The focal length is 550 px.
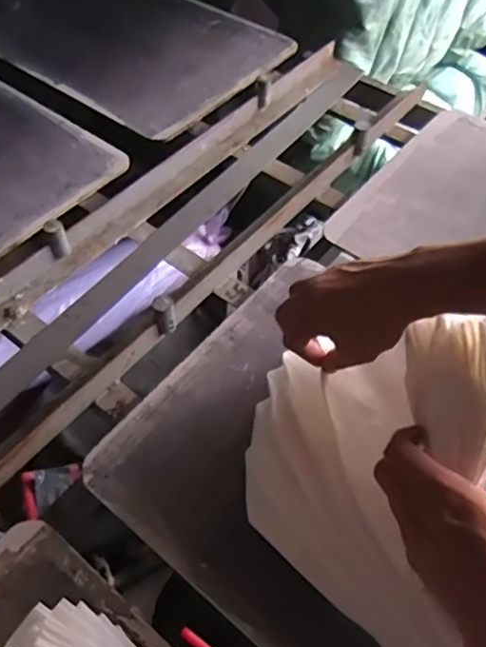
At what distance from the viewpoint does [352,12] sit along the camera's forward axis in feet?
3.906

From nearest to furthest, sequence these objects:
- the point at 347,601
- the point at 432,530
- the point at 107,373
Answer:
1. the point at 432,530
2. the point at 347,601
3. the point at 107,373

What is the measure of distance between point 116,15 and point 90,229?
0.595 meters

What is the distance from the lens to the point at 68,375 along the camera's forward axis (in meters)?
0.657

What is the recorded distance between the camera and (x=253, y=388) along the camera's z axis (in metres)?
0.620

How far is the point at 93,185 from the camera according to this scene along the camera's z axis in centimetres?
81.9

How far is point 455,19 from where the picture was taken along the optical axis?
156.9 centimetres

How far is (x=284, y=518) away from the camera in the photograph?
0.515 m

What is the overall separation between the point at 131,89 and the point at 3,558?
781mm

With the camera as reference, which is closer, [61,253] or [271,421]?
[271,421]

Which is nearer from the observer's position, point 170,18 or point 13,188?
point 13,188

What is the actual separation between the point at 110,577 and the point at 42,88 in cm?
89.7

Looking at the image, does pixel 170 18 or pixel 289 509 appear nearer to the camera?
pixel 289 509

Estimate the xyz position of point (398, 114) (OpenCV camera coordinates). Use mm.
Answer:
(276, -370, 984)

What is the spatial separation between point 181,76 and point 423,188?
0.496m

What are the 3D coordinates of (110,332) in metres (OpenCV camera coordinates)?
(-0.346, 0.024, 1.420)

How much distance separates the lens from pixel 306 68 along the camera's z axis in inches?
39.78

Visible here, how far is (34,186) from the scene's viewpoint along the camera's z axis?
81.0cm

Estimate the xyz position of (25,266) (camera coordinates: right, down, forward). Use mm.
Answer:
(-290, -75, 721)

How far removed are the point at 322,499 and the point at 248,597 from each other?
0.110 meters

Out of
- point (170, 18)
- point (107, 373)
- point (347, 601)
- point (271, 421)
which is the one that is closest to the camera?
point (347, 601)

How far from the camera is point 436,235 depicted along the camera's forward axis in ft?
2.594

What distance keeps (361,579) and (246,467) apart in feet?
0.470
